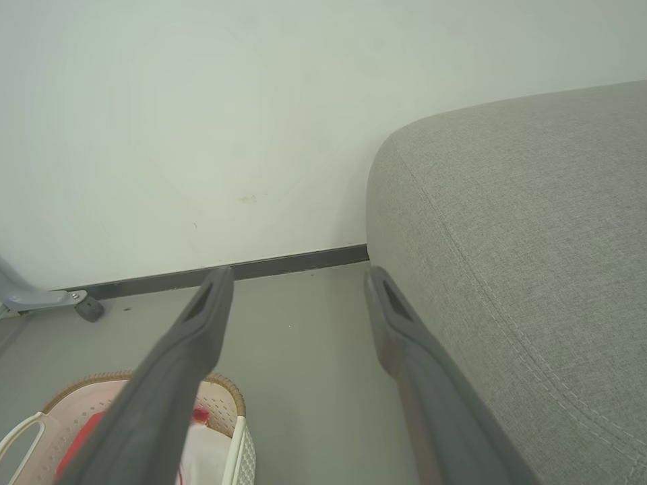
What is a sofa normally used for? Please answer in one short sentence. A sofa is normally used for sitting or lounging on.
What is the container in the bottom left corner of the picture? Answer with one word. Basket
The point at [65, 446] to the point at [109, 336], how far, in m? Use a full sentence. The vector from the point at [65, 446] to the point at [109, 336] has a length of 0.302 m.
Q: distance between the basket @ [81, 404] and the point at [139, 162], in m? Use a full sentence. The point at [139, 162] lies at a distance from the basket @ [81, 404] of about 0.404 m.
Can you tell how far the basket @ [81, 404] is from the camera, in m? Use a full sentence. From the look of it, the basket @ [81, 404] is 0.416 m from the camera.
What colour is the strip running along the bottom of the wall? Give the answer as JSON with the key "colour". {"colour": "black"}
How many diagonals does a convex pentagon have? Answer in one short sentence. A convex pentagon has five diagonals.
